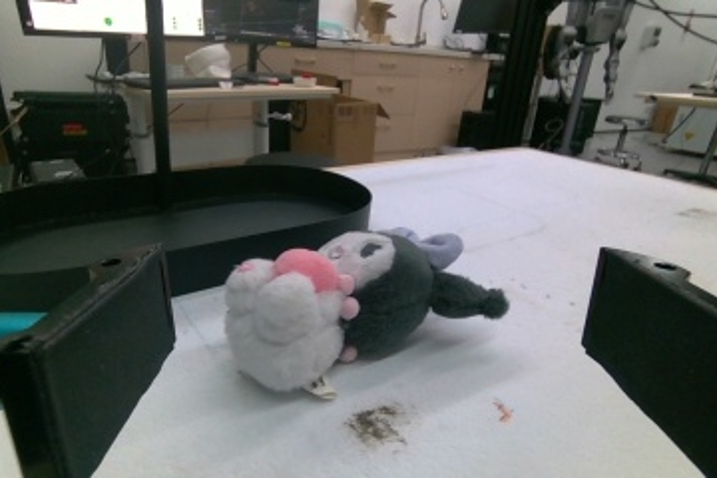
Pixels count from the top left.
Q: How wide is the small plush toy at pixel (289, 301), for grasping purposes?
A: 1.9 in
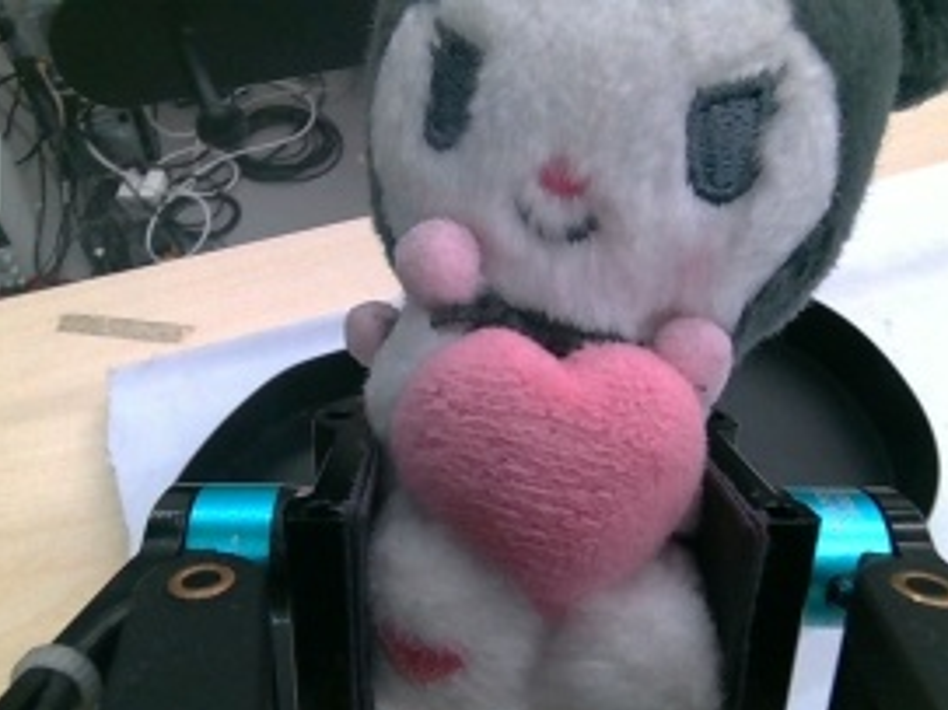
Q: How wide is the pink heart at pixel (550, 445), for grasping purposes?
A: 1.3 in
